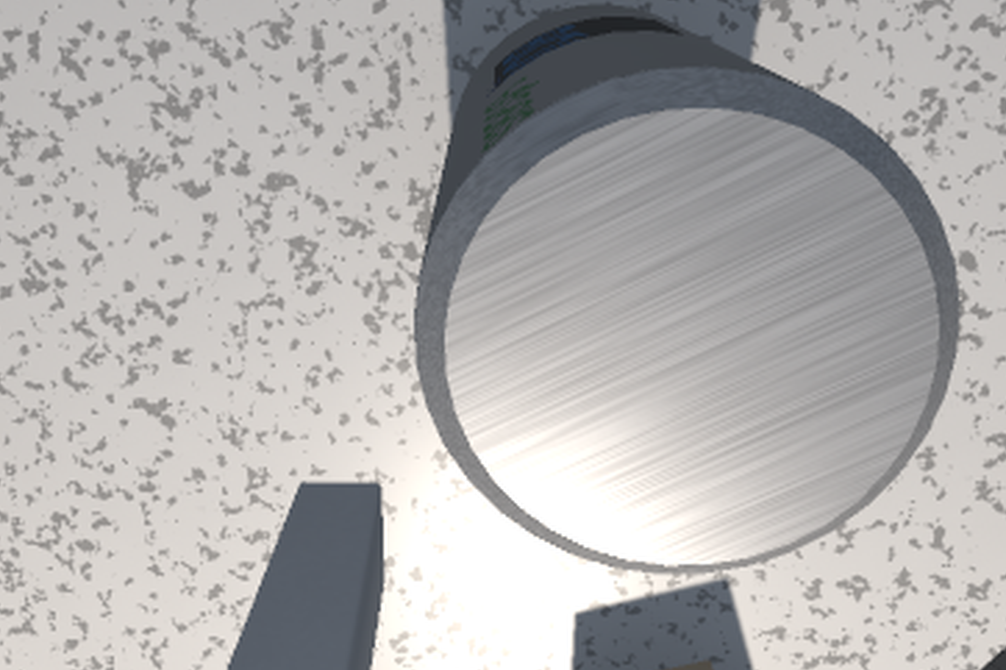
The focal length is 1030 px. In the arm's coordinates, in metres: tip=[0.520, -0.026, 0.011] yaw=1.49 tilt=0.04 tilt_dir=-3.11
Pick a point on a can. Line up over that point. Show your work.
Can: at (676, 298)
Where the gripper would land: (691, 406)
Error right in the picture ≈ -0.002 m
Error up in the picture ≈ 0.014 m
Picture right, in the arm's axes = (cos(yaw), sin(yaw)) = (cos(1.49), sin(1.49)) = (0.081, 0.997)
Picture up, in the arm's axes = (-sin(yaw), cos(yaw)) = (-0.997, 0.081)
Move = error right × picture right + error up × picture up = -0.002 × (0.081, 0.997) + 0.014 × (-0.997, 0.081) = (-0.014, -0.001) m
Goal = tip + move = (0.520, -0.026) + (-0.014, -0.001) = (0.506, -0.027) m
Length of the move = √((-0.014)² + (-0.001)²) = 0.014 m
Lined up already (within 0.02 m)? 0.014 < 0.02, so yes
